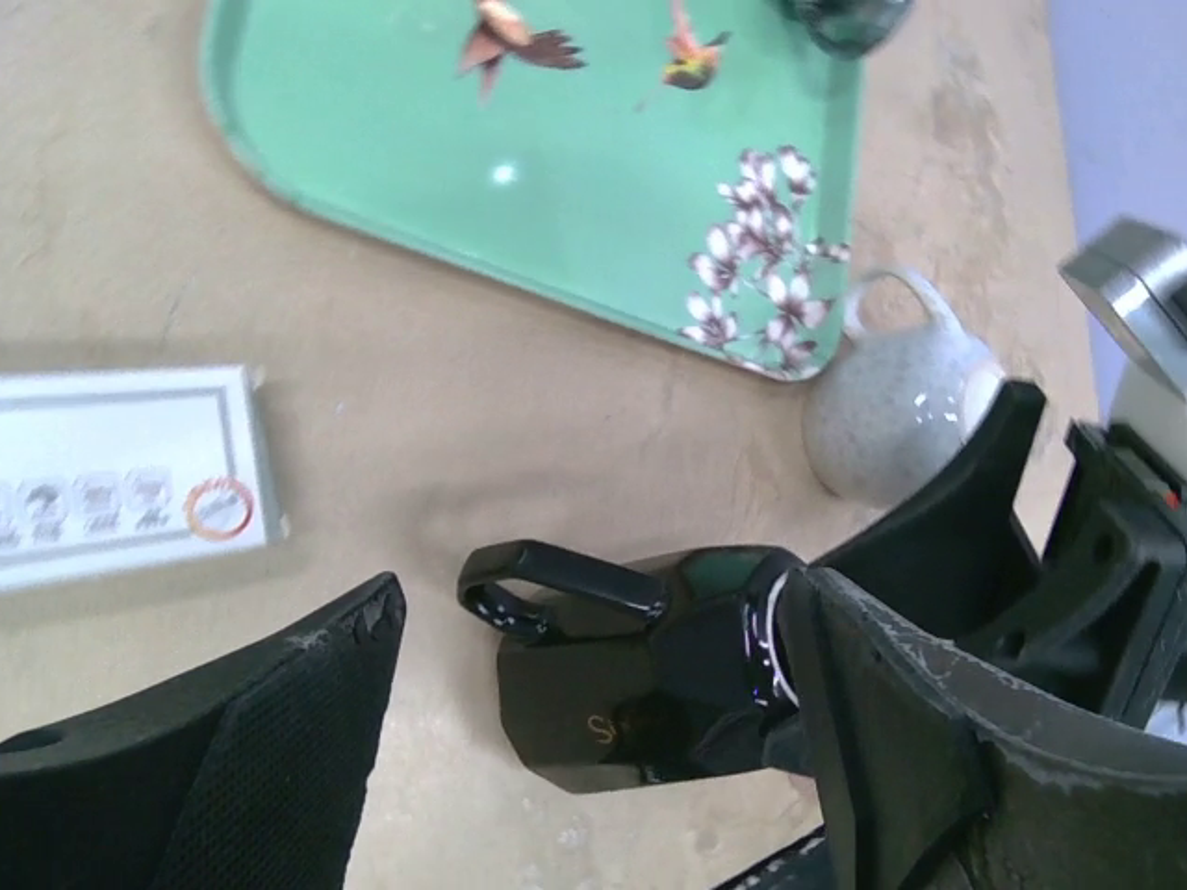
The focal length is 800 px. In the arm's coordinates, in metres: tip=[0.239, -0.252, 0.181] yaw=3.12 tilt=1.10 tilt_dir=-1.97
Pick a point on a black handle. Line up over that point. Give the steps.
Black handle: at (620, 588)
Where the gripper would land: (345, 578)
Gap right in the image ≈ 0.061 m
Gap up in the image ≈ -0.003 m
Image right, in the arm's axes = (cos(yaw), sin(yaw)) = (cos(3.12), sin(3.12)) = (-1.000, 0.022)
Image up, in the arm's axes = (-sin(yaw), cos(yaw)) = (-0.022, -1.000)
Move = gap right · image right + gap up · image up = 0.061 · (-1.000, 0.022) + (-0.003) · (-0.022, -1.000) = (-0.061, 0.004) m
New position = tip + move = (0.239, -0.252) + (-0.061, 0.004) = (0.178, -0.248) m
Distance to move = √((-0.061)² + 0.004²) = 0.061 m
Lined up already (within 0.02 m)? 0.061 ≥ 0.02, so no
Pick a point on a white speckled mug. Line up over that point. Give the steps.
White speckled mug: at (904, 394)
Where the gripper would land: (345, 578)
Gap right in the image ≈ 0.227 m
Gap up in the image ≈ 0.084 m
Image right, in the arm's axes = (cos(yaw), sin(yaw)) = (cos(3.12), sin(3.12)) = (-1.000, 0.022)
Image up, in the arm's axes = (-sin(yaw), cos(yaw)) = (-0.022, -1.000)
Move = gap right · image right + gap up · image up = 0.227 · (-1.000, 0.022) + 0.084 · (-0.022, -1.000) = (-0.229, -0.079) m
New position = tip + move = (0.239, -0.252) + (-0.229, -0.079) = (0.010, -0.331) m
Distance to move = √((-0.229)² + (-0.079)²) = 0.242 m
Lined up already (within 0.02 m)? 0.242 ≥ 0.02, so no
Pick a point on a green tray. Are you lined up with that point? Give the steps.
Green tray: at (598, 186)
Where the gripper would land: (345, 578)
Gap right in the image ≈ 0.096 m
Gap up in the image ≈ 0.172 m
Image right, in the arm's axes = (cos(yaw), sin(yaw)) = (cos(3.12), sin(3.12)) = (-1.000, 0.022)
Image up, in the arm's axes = (-sin(yaw), cos(yaw)) = (-0.022, -1.000)
Move = gap right · image right + gap up · image up = 0.096 · (-1.000, 0.022) + 0.172 · (-0.022, -1.000) = (-0.100, -0.170) m
New position = tip + move = (0.239, -0.252) + (-0.100, -0.170) = (0.139, -0.422) m
Distance to move = √((-0.100)² + (-0.170)²) = 0.197 m
Lined up (within 0.02 m)? 0.197 ≥ 0.02, so no
